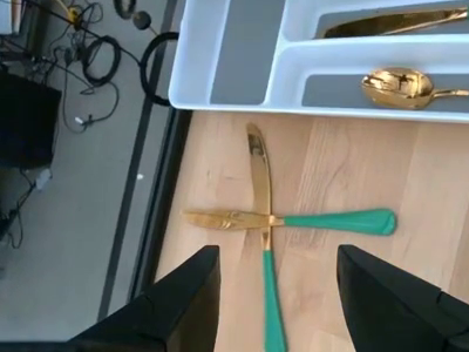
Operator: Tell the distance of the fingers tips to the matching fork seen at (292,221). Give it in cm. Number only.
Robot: 25.1
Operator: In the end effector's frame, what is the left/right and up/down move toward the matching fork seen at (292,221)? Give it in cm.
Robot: 3.2 right / 8.5 down
